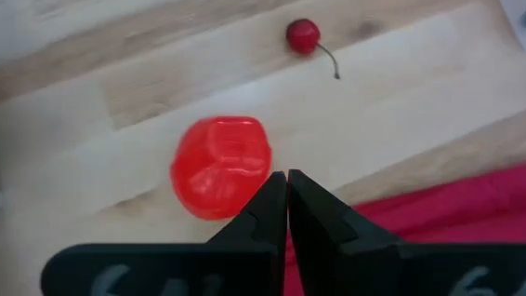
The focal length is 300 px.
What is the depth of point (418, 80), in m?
0.211
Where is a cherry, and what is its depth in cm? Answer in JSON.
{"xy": [303, 32], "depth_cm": 19.3}
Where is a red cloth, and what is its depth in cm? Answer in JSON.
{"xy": [489, 208], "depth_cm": 19.9}
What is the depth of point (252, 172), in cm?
14.8
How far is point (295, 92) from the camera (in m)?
0.205
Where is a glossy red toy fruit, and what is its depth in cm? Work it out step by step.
Position in the image: (220, 167)
Edges: (221, 116), (221, 218)
Size in pixels = 218 - 116 = 102 px
Actual size ~ 5.1 cm
Distance = focal length * actual size / size in pixels = 300 * 5.1 / 102 = 15.0 cm
